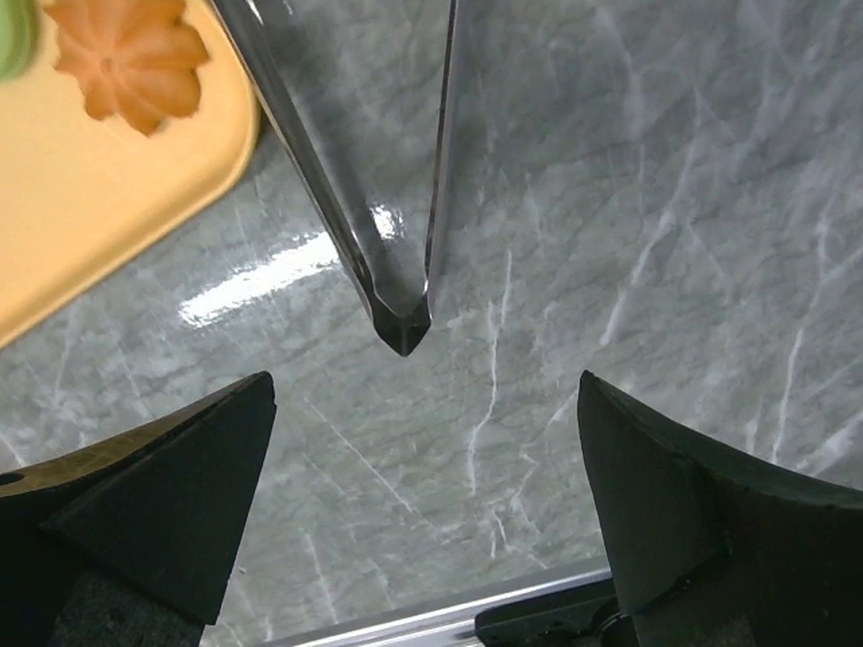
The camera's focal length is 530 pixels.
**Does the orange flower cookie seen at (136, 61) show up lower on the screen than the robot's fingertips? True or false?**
False.

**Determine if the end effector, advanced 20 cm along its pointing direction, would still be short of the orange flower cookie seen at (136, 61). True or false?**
False.

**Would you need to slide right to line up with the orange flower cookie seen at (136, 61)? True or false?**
False.

